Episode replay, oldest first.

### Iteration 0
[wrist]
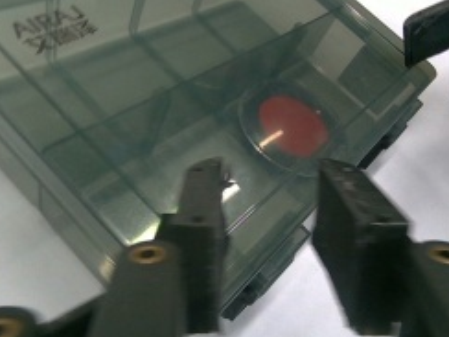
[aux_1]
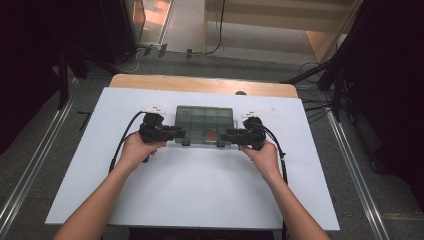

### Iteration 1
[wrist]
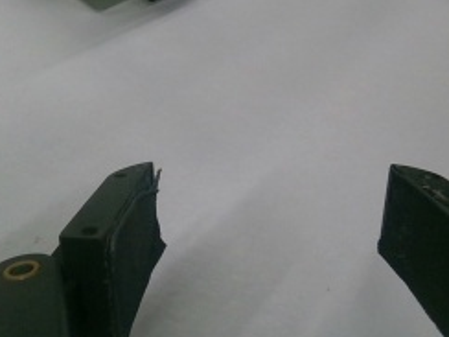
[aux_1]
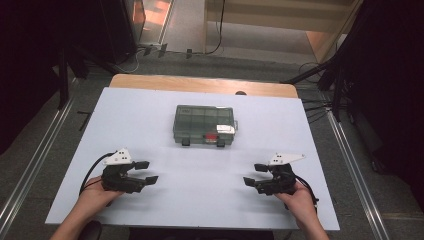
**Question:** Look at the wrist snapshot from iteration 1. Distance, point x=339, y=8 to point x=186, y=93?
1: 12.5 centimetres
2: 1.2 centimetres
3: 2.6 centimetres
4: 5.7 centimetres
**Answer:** 1

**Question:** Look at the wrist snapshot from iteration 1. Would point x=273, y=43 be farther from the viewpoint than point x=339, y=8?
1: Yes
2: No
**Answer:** 2

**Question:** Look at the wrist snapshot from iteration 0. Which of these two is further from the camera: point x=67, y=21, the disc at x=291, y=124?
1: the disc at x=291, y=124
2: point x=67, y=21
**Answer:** 1

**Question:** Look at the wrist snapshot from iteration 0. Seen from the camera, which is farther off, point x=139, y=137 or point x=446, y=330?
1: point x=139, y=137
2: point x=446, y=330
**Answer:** 1

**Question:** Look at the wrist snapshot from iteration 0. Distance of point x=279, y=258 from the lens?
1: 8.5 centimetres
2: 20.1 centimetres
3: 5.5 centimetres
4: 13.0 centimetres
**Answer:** 4

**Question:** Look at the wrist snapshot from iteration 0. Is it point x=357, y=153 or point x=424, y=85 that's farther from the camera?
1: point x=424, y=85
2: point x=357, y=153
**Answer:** 1

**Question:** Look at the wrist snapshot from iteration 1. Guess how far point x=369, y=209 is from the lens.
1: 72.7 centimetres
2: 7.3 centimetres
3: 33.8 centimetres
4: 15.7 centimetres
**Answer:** 4

